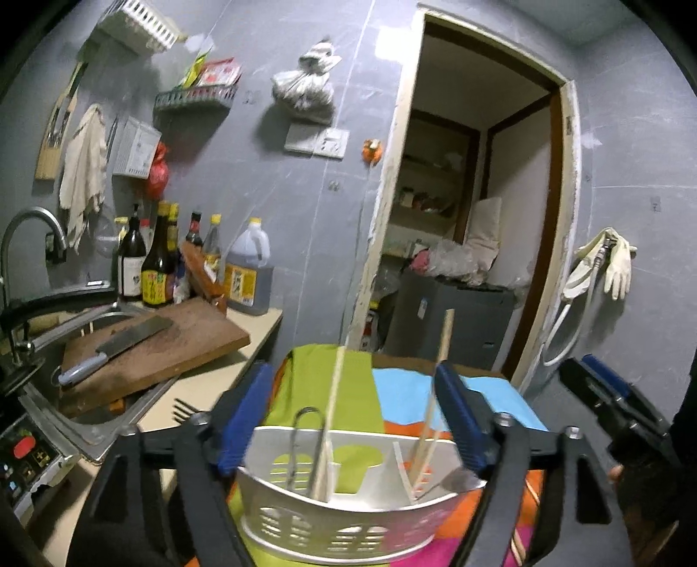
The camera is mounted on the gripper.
Of the white slotted three-compartment plastic caddy at (343,519) and the wooden cutting board at (174,344), the one with the larger depth is the wooden cutting board.
As far as I can tell, pixel (476,449) is 6.5 cm from the camera.
From the camera's viewpoint, the closer of the multicoloured cloth at (404,392) and pixel (244,188) is the multicoloured cloth at (404,392).
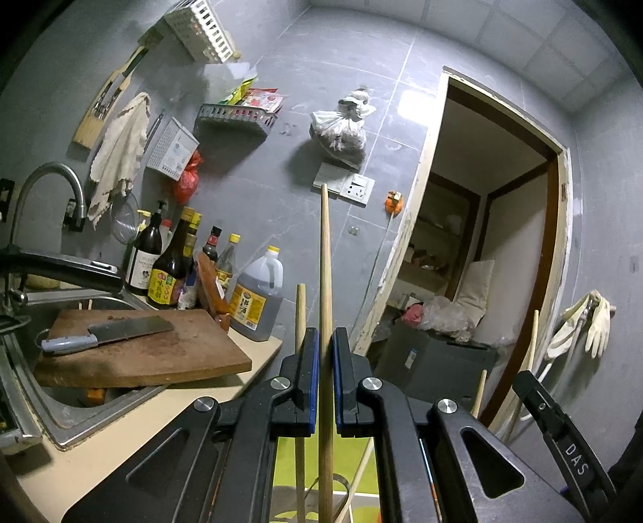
Of the long wooden chopstick at (325,261) and the oil jug at (256,297), the one with the larger depth is the oil jug.
As far as I can tell, pixel (224,354) is 38.3 cm from the camera.
From the camera's viewpoint, the closer of pixel (483,141) and pixel (290,79) is pixel (290,79).
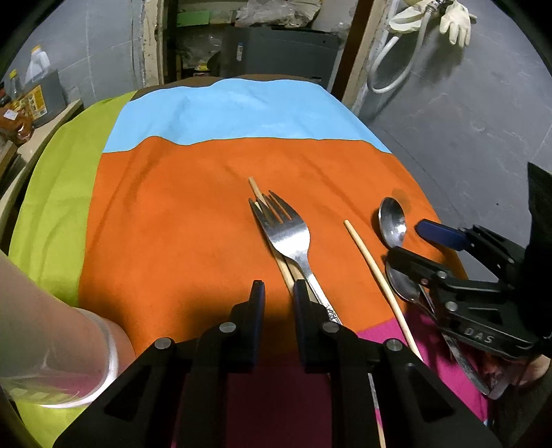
Of pixel (458,208) and pixel (281,364), the one with the larger depth is pixel (458,208).
As far as I can tell, pixel (232,242) is 13.9 cm from the camera.
From the camera's viewpoint, the closer of pixel (172,333) and the chopstick at (283,267) is pixel (172,333).
